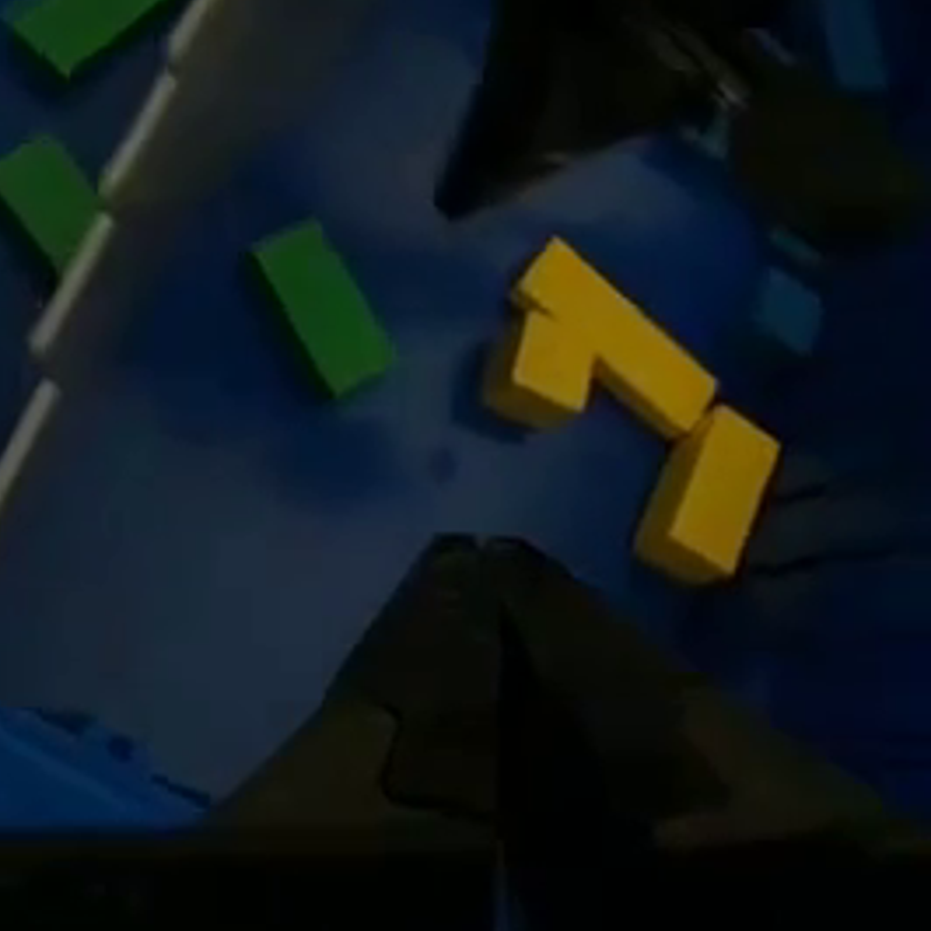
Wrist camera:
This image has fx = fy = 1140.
The blue bin at <103, 530>: which way does the yellow block at <694, 533> have to move to get there, right or left? Answer: Left
Is the yellow block at <694, 533> narrow enough for fingers limited to a 2 inches opening? Return a boolean. Answer: True
